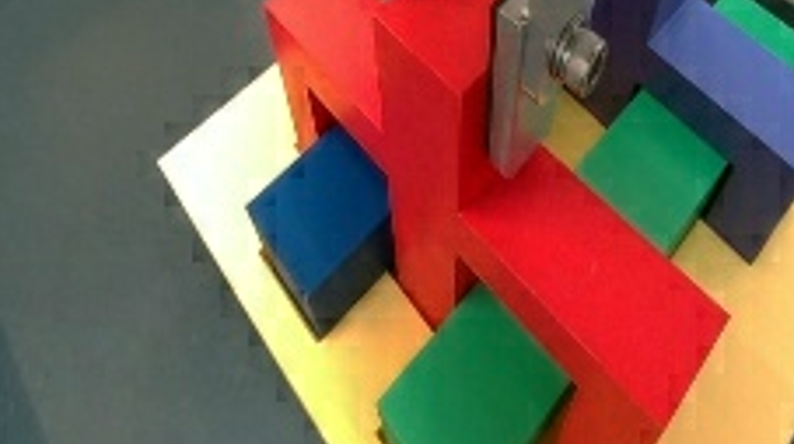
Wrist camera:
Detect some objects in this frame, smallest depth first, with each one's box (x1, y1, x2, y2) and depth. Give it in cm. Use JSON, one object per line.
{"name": "blue block", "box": [248, 129, 392, 339], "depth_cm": 18.7}
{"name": "green block", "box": [577, 91, 728, 255], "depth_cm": 19.4}

